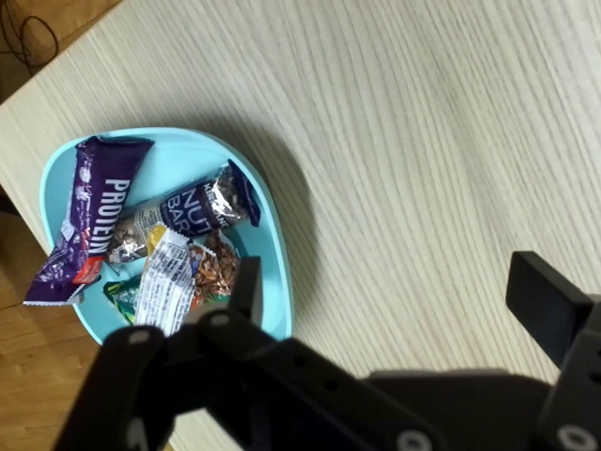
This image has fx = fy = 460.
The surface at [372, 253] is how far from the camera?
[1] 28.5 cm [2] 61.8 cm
1
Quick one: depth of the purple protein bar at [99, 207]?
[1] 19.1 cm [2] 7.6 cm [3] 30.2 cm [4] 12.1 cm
3
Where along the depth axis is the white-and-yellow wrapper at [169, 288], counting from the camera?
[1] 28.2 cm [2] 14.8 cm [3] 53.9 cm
1
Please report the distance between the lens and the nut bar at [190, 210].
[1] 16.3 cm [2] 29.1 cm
2
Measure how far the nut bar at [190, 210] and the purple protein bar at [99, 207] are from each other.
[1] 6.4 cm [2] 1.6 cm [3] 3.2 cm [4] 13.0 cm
1
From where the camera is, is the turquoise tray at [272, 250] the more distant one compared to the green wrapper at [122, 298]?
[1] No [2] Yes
1
